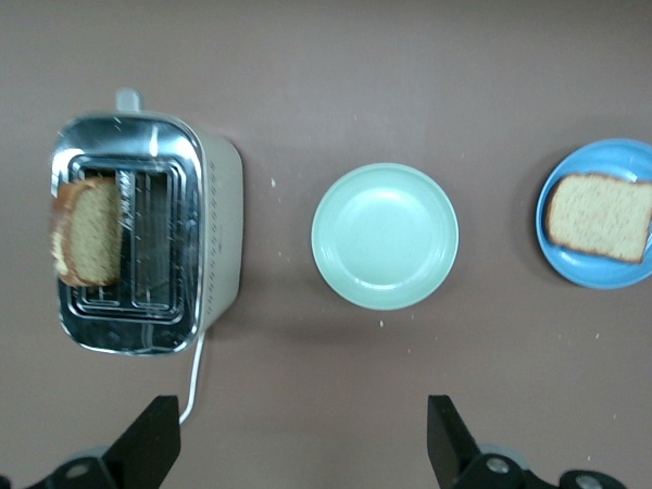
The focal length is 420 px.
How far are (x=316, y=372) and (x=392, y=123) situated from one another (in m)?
0.374

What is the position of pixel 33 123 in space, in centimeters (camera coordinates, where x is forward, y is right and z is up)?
(59.3, -41.2, 17.1)

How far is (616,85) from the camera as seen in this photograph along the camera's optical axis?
0.553 metres

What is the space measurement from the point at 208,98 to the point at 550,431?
697mm

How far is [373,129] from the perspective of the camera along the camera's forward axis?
1.885 ft

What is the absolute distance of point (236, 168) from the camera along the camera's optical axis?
54.3 centimetres

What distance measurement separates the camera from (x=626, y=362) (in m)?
0.603

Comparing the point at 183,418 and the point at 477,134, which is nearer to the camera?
the point at 477,134

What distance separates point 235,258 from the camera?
0.558 m

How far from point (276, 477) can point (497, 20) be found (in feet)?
2.412

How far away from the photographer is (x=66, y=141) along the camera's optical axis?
16.21 inches

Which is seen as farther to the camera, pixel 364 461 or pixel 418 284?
pixel 364 461

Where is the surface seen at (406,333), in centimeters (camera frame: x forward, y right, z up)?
(61.2, 11.8, -12.9)

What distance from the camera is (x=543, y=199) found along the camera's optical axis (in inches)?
22.14

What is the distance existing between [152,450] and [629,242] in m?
0.633

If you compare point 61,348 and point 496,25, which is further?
point 61,348

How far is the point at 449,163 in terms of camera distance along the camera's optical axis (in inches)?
22.69

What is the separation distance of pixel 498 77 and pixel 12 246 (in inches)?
28.78

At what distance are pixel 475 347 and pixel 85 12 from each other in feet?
2.350

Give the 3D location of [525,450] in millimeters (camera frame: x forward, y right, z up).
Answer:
(630, 303, -313)

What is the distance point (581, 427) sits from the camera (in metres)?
0.620
